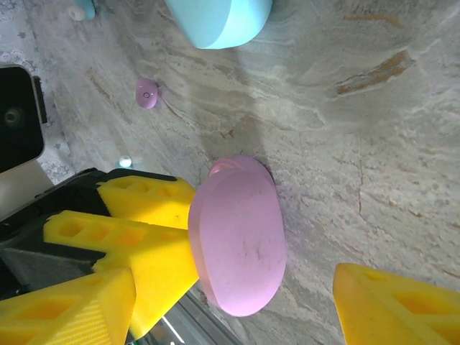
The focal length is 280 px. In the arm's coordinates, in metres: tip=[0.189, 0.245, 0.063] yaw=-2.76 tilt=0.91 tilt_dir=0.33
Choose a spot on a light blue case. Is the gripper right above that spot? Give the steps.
Light blue case: at (213, 24)
Going straight down, the gripper lands at: (323, 225)
Gap right in the picture ≈ -0.035 m
Gap up in the picture ≈ 0.079 m
Picture right, in the arm's axes = (cos(yaw), sin(yaw)) = (cos(-2.76), sin(-2.76)) = (-0.928, -0.372)
Picture up, in the arm's axes = (-sin(yaw), cos(yaw)) = (0.372, -0.928)
Move = gap right * picture right + gap up * picture up = -0.035 * (-0.928, -0.372) + 0.079 * (0.372, -0.928) = (0.062, -0.060) m
Target = tip + move = (0.189, 0.245) + (0.062, -0.060) = (0.251, 0.185) m
Length of the move = sqrt(0.062^2 + (-0.060)^2) = 0.086 m
Lined up (within 0.02 m)? 0.086 >= 0.02, so no
